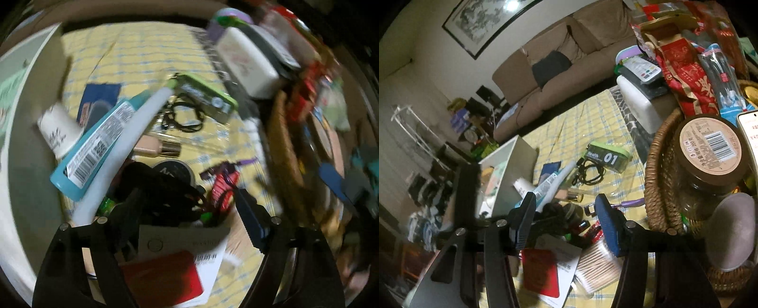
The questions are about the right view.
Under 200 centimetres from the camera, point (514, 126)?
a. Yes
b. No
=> a. Yes
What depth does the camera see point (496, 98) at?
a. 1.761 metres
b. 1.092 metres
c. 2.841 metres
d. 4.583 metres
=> a. 1.761 metres
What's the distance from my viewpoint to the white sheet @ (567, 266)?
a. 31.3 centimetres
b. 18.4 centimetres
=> b. 18.4 centimetres
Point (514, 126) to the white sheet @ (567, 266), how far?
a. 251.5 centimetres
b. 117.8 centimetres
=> b. 117.8 centimetres
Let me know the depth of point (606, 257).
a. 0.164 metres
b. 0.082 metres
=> a. 0.164 metres
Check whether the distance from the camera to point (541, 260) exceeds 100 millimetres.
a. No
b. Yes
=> b. Yes
